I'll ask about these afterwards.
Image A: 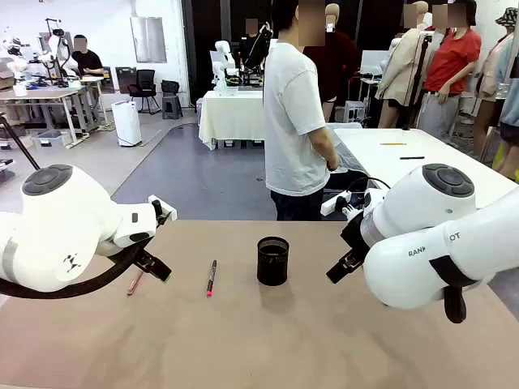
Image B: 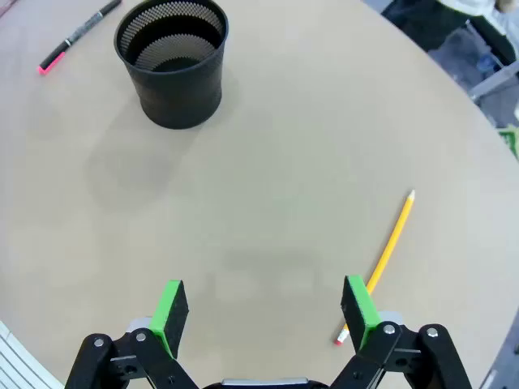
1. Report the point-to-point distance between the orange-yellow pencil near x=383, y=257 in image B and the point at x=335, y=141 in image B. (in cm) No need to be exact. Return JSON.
{"value_cm": 13}
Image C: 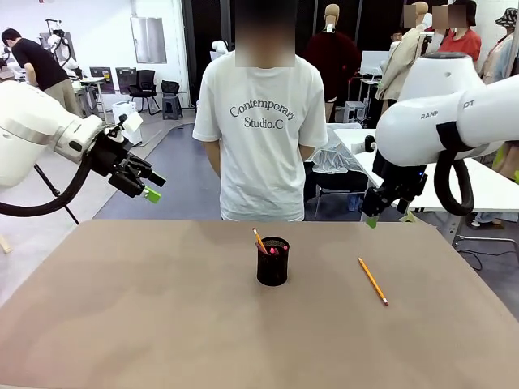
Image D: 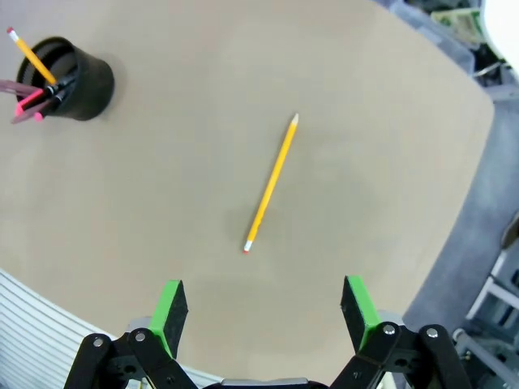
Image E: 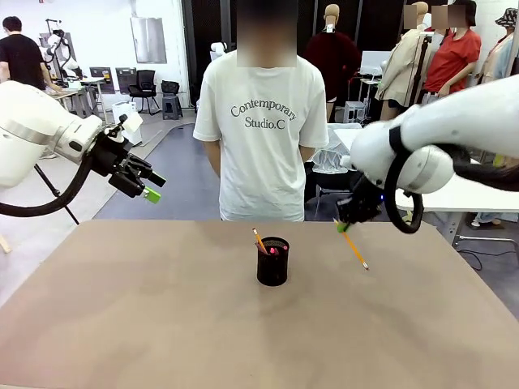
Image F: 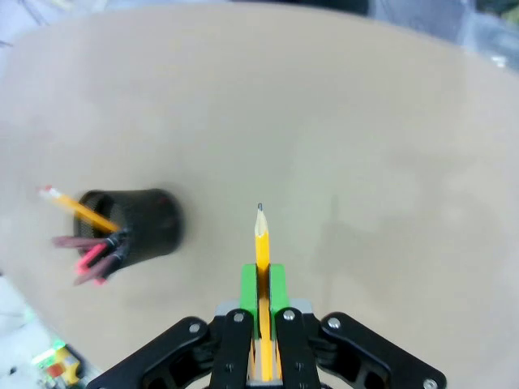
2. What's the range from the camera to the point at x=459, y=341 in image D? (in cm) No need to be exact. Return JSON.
{"value_cm": 145}
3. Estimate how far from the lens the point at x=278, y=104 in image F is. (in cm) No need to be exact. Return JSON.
{"value_cm": 29}
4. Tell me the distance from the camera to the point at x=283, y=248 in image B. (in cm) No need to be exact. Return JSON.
{"value_cm": 27}
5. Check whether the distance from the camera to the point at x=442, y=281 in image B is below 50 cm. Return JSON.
{"value": true}
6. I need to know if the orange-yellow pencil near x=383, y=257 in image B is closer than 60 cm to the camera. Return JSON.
{"value": true}
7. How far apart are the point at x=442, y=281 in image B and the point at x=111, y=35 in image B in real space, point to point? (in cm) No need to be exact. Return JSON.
{"value_cm": 48}
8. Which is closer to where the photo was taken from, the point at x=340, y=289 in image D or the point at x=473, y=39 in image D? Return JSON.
{"value": "point at x=340, y=289 in image D"}
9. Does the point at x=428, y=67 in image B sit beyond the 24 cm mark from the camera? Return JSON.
{"value": true}
